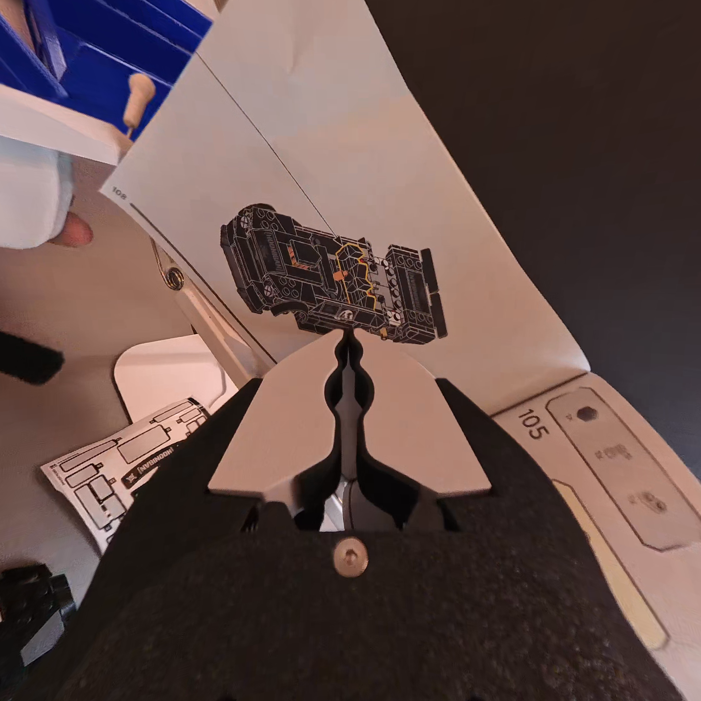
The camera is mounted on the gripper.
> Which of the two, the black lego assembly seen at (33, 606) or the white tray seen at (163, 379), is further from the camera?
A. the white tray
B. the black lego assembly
A
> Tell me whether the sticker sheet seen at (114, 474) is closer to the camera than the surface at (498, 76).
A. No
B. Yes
A
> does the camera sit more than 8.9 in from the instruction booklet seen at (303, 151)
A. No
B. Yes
A
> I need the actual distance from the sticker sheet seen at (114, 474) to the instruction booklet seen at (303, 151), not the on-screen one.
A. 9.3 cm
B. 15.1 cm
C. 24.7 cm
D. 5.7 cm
C
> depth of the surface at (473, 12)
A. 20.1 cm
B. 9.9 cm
B
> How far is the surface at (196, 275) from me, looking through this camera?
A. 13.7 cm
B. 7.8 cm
A
